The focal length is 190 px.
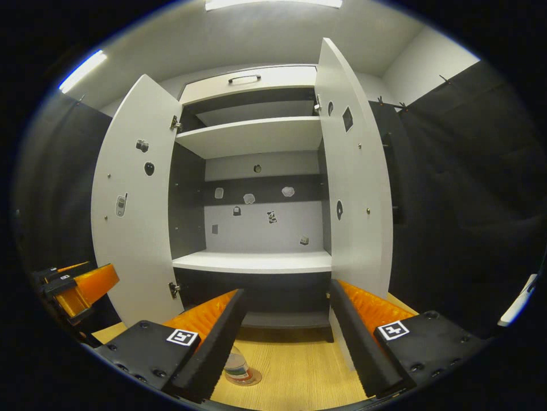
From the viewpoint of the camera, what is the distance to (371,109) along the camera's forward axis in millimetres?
198

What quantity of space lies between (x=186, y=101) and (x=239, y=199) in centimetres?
50.5

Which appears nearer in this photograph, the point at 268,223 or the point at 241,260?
the point at 241,260

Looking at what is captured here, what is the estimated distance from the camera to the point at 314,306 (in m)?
0.576

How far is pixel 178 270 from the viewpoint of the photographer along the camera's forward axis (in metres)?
0.505

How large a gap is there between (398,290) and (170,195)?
4.096ft

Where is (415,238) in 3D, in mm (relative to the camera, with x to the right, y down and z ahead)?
(805, 211, 791)

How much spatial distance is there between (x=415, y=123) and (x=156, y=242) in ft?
4.971

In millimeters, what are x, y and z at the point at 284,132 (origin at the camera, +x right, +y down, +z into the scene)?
(32, -269, 550)

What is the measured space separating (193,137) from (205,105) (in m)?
0.164

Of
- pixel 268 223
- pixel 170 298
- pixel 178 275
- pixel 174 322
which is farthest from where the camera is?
pixel 268 223

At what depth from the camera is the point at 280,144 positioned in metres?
0.655

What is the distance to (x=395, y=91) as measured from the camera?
126.7 cm

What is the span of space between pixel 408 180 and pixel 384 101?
697mm

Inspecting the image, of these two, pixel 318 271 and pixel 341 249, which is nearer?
pixel 341 249

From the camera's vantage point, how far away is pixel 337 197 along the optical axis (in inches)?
15.13

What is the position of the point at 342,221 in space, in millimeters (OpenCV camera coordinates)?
(141, 37, 350)

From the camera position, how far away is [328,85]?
320 mm

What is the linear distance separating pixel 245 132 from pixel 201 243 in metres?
0.527

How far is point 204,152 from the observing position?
67.4cm

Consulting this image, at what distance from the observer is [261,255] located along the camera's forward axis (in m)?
0.638

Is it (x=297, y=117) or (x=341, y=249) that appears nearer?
(x=341, y=249)

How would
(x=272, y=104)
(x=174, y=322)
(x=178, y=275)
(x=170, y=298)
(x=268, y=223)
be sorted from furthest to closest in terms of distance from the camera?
1. (x=268, y=223)
2. (x=272, y=104)
3. (x=178, y=275)
4. (x=170, y=298)
5. (x=174, y=322)
